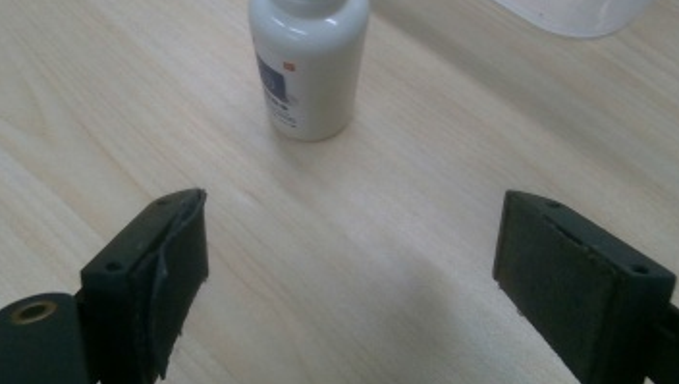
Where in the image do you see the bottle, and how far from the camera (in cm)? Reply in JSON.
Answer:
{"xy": [305, 45], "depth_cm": 9.8}

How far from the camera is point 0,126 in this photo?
142 millimetres

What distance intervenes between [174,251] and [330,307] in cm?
6.6

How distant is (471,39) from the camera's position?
162 millimetres

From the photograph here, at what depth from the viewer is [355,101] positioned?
5.96 inches

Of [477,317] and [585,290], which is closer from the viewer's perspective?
[585,290]

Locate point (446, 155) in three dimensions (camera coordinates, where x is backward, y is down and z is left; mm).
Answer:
(-147, -13, -36)

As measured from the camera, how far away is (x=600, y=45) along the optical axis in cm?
16.4

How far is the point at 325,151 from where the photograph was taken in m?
0.145

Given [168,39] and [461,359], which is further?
[168,39]

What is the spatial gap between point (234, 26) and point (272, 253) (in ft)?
0.296

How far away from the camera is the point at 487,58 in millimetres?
160

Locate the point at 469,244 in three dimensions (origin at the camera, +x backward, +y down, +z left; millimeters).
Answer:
(-138, 17, -41)

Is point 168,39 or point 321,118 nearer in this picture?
point 321,118

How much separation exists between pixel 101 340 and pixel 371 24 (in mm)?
142

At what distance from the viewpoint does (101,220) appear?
0.134 metres

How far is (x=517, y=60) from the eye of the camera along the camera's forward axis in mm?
160

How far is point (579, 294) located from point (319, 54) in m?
0.073
